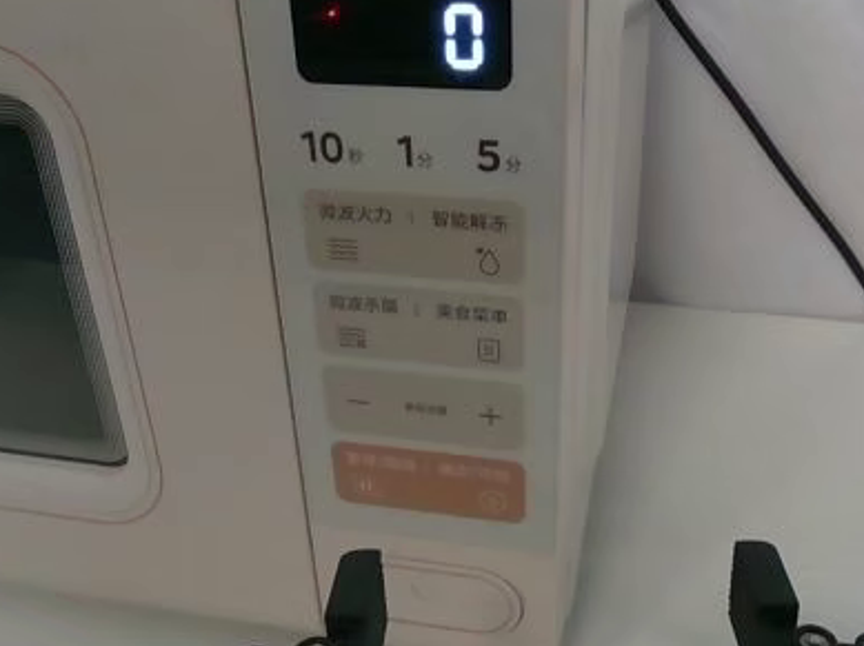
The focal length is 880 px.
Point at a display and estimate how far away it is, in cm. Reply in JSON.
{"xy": [420, 34], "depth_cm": 20.0}
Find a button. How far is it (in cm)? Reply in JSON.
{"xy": [425, 593], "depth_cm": 28.1}
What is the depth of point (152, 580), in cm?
30.6
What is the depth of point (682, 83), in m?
0.487
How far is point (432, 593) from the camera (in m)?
0.280
